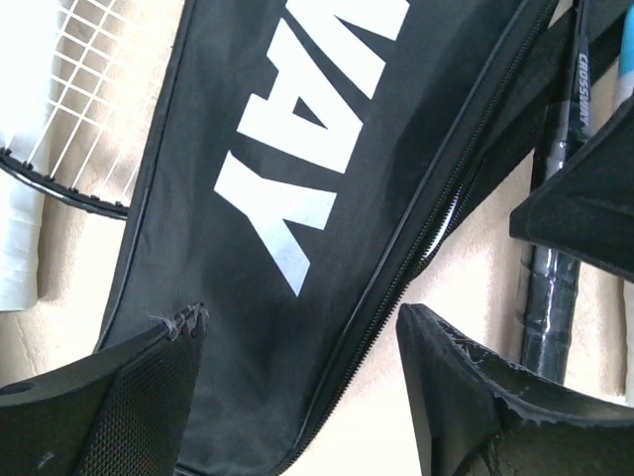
Camera distance of pixel 467,250?
[a] 40.2 cm
[b] 21.4 cm

b

Out of pixel 247,146 and pixel 619,401, which one is the farther away?
[a] pixel 247,146
[b] pixel 619,401

b

Depth difference? pixel 631,368 vs. pixel 168,258.
[a] 1.2 cm
[b] 2.2 cm
[c] 3.9 cm
[d] 0.7 cm

c

How far apart, point to point, are pixel 467,250 and pixel 336,125?
[a] 9.5 cm
[b] 18.4 cm

a

how far away is pixel 336,125 from the camera in this shot
[a] 12.5 cm
[b] 17.6 cm

b

What's the distance from my viewpoint to pixel 288,407?
[a] 9.0 cm
[b] 17.6 cm
[c] 4.6 cm

b

